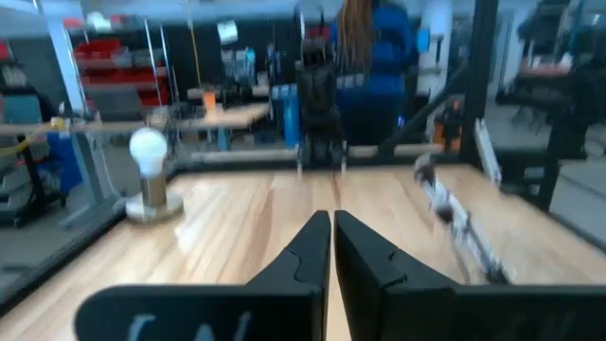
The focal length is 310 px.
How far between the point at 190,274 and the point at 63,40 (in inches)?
207.41

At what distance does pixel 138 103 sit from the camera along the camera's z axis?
83.93 inches

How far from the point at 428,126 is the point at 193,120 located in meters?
1.620

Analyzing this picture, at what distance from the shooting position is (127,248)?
45.8cm

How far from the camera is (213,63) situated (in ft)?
14.946

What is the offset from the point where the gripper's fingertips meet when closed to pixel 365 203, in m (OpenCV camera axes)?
(0.102, 0.037, 0.459)

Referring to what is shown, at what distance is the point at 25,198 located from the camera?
8.126 ft

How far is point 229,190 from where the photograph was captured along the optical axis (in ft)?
2.146

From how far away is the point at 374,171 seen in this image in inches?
28.78

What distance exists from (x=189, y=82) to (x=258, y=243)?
185.30 inches

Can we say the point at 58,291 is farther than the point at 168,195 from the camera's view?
No

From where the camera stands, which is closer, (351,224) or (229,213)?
(351,224)

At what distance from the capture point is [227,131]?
2.258 meters

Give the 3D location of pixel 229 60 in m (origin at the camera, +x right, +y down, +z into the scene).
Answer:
(-1.113, -1.654, 4.482)

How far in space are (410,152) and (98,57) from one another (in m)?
4.959

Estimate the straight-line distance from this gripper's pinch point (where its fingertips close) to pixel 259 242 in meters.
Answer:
0.370

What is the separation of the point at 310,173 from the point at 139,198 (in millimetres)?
364

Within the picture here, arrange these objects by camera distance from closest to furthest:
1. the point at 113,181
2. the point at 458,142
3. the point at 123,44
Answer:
the point at 458,142 → the point at 113,181 → the point at 123,44

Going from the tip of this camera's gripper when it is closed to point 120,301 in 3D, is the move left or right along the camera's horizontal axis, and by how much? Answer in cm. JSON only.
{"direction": "left", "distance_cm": 3.1}

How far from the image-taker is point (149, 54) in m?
4.392

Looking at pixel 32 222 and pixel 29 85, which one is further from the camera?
pixel 32 222

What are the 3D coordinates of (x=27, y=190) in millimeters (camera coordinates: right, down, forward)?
(-2287, 147, 2500)

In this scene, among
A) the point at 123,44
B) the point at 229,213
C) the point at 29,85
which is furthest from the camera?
the point at 123,44

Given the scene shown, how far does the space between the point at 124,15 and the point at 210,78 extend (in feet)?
4.546

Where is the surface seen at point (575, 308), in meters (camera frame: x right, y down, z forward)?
(0.031, 0.016, 0.035)

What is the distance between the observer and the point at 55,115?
85.79 inches

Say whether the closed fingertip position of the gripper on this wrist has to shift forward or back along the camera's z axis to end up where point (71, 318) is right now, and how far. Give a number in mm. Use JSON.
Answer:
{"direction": "forward", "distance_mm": 222}
